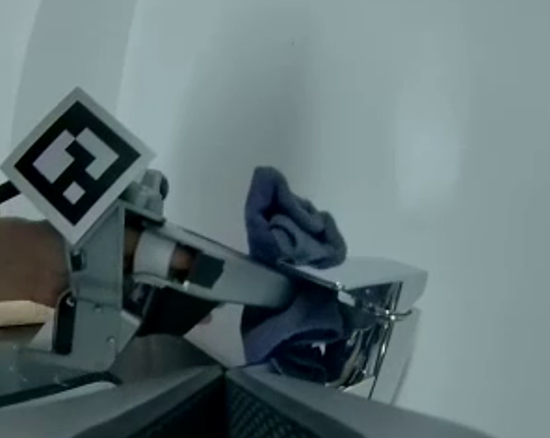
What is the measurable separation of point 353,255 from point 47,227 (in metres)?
0.237

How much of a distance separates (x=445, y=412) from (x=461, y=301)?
0.097 metres

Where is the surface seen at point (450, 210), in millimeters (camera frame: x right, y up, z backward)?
(136, 7, -206)

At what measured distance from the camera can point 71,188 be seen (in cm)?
11.3

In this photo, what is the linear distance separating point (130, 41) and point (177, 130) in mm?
308

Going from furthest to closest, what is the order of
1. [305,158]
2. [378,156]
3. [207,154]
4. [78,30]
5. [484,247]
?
[78,30], [207,154], [305,158], [378,156], [484,247]

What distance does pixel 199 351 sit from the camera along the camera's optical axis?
30.5 cm

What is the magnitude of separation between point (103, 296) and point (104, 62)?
554 mm

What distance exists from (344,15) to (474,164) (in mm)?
191

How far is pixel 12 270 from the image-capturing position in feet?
0.407

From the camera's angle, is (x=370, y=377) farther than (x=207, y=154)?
No

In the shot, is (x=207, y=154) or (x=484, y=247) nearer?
(x=484, y=247)

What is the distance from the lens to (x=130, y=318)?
0.141 m

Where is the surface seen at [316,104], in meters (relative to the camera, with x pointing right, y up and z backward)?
(0.043, 0.113, -0.273)

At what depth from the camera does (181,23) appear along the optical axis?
15.74 inches

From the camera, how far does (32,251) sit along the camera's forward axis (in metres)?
0.132

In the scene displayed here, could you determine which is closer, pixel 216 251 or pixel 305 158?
pixel 216 251

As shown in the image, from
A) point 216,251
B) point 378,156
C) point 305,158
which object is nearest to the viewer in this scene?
point 216,251

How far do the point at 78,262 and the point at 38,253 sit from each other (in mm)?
53

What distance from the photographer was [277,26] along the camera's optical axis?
30.0cm

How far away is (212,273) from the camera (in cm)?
14.9

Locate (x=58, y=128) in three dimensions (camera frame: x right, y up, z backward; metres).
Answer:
(-0.108, 0.049, -0.114)

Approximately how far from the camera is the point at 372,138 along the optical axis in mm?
243
